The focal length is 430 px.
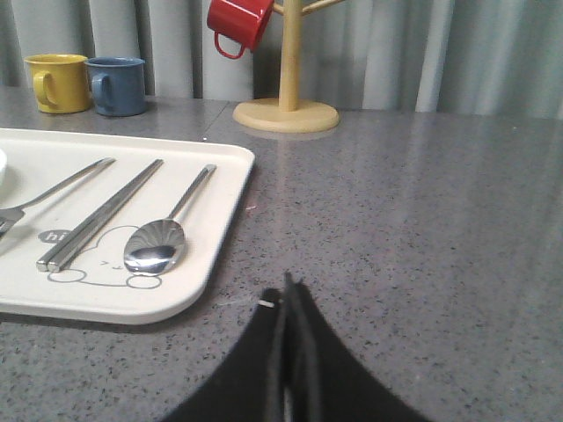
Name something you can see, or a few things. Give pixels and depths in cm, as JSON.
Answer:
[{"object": "spoon", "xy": [158, 243], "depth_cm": 28.1}]

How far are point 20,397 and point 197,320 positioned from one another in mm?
84

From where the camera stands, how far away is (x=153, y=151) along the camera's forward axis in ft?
1.50

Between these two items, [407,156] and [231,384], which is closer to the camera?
[231,384]

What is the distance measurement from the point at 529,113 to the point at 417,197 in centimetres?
42.1

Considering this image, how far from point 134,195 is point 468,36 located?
545mm

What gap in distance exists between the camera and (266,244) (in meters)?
0.30

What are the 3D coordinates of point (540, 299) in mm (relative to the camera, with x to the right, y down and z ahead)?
(157, 59, 262)

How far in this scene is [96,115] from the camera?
583 mm

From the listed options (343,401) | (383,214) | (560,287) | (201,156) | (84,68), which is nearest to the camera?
(343,401)

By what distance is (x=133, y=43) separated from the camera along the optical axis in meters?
0.68

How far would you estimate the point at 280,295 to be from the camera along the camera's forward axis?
0.12m

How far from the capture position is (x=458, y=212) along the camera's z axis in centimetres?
36.5

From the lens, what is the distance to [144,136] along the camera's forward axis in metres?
0.51

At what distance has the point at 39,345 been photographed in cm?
21.2

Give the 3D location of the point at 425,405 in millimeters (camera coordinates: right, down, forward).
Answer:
(64, 89, 190)

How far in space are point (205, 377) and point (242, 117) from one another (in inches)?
17.03

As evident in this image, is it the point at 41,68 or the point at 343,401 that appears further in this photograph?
the point at 41,68
